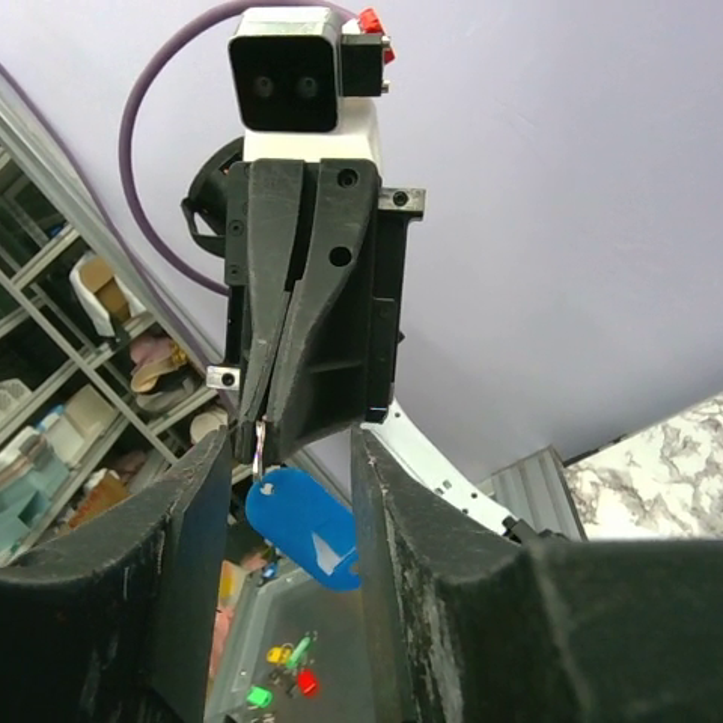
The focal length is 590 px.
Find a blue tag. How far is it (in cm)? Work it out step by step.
Position in the image: (305, 523)
Edge pixels: (288, 555), (335, 500)
Apparent span = sqrt((335 - 288)^2 + (555 - 500)^2) = 72 px
True span ≈ 1.9 cm
Distance = focal length * true span / apparent span = 590 * 1.9 / 72 = 15.6 cm
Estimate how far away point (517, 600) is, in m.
0.037
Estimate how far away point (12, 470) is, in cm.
214.6
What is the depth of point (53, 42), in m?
0.645
